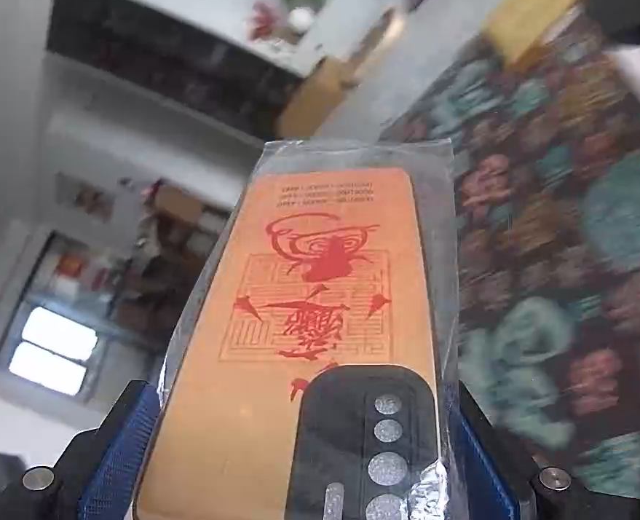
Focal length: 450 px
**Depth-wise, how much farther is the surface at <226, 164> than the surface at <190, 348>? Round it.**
Estimated 14 feet.

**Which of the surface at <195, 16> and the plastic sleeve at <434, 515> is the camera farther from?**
The farther one is the surface at <195, 16>.

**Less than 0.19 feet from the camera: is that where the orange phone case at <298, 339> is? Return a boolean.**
False

